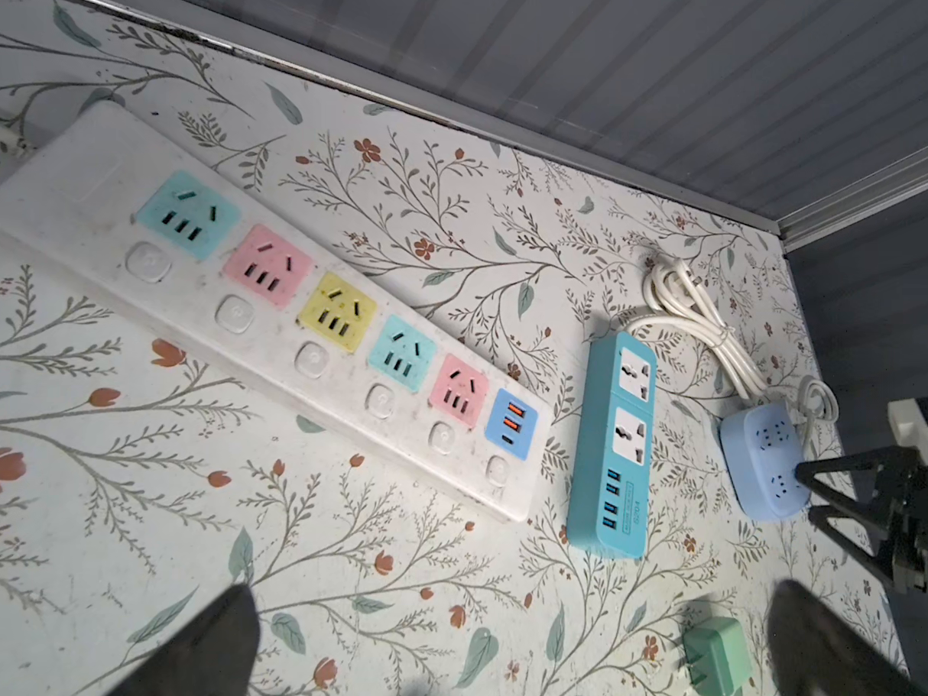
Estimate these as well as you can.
After rotating the image 360 degrees, does the white power strip appear to the left of the green plug?
A. yes B. no
A.
If the green plug were nudged slightly to the right in the image, would the gap between it and the white power strip in the photo shrink?
A. no B. yes
A.
Suppose a lens blur is added that grows stronger with distance from the camera. Which of the green plug or the white power strip would be less blurred?
A. the green plug B. the white power strip
B.
